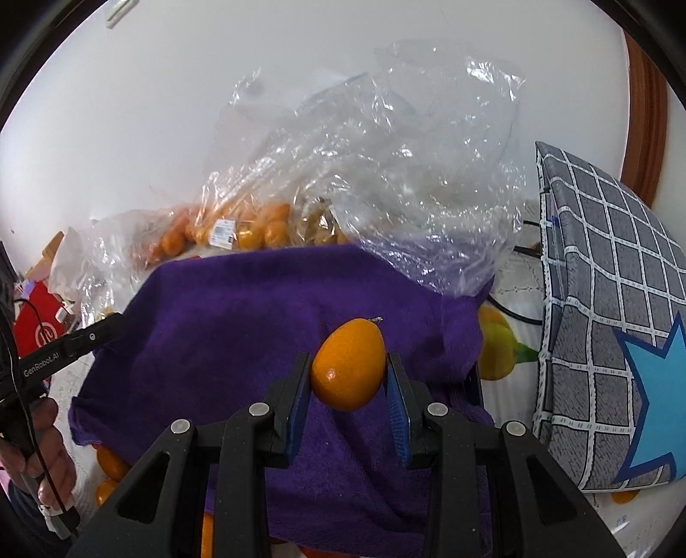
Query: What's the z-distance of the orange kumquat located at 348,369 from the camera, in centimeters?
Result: Roughly 9.6 centimeters from the viewpoint.
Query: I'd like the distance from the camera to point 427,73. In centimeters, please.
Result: Looks like 22.9 centimeters.
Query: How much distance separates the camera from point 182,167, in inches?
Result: Maybe 13.9 inches.
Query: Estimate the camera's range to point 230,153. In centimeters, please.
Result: The depth is 31.6 centimeters.
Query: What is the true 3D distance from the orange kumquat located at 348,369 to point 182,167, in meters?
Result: 0.456 meters or so.
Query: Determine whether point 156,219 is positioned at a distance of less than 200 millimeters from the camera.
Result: no
